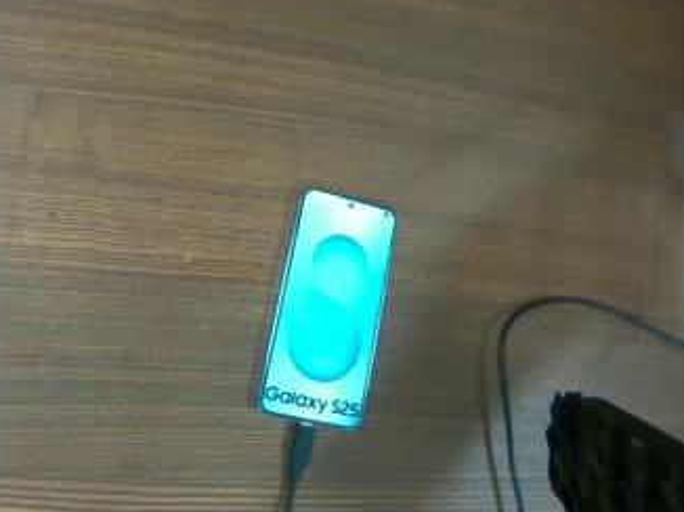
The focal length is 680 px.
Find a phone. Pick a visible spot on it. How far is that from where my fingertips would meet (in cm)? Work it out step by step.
Where the fingertips would meet: pixel (240, 429), depth: about 9.5 cm
Phone: pixel (340, 252), depth: about 44.8 cm
Ahead = object depth - fingertip depth = 44.8 - 9.5 = 35.3 cm
Right of the fingertips: about 6.2 cm
Down from the fingertips: about 0.8 cm
Total distance = sqrt(ahead^2 + right^2 + down^2) = sqrt(35.3^2 + 6.2^2 + 0.8^2) = 35.8 cm
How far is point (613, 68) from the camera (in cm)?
55.0
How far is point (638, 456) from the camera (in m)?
0.080
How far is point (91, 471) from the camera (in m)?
0.390
